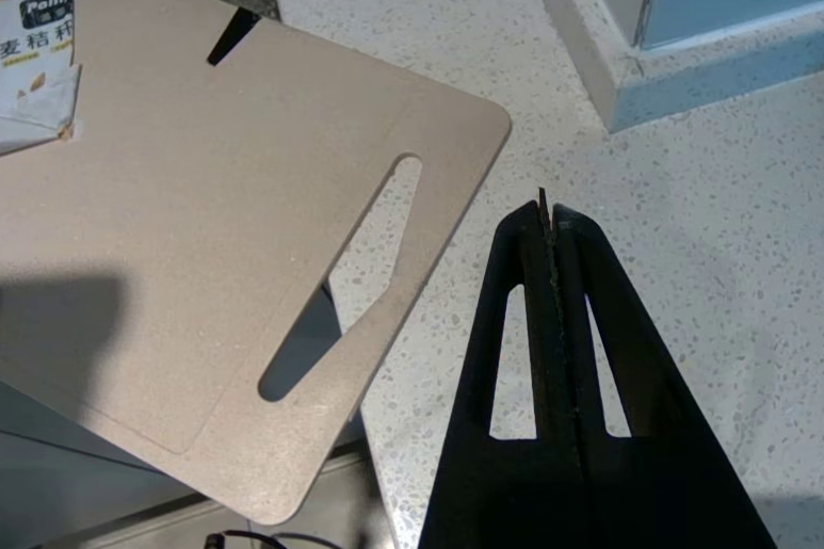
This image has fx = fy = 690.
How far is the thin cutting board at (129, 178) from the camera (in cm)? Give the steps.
Real size ≈ 24.8 cm
Edge pixels: (13, 386), (227, 4)
Size in the image = sqrt((227 - 13)^2 + (386 - 4)^2) = 438 px
Distance = focal length * real size / size in the image = 690 * 24.8 / 438 = 39.1 cm
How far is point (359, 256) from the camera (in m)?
0.35
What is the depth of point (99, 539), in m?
1.12
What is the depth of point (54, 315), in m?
0.34
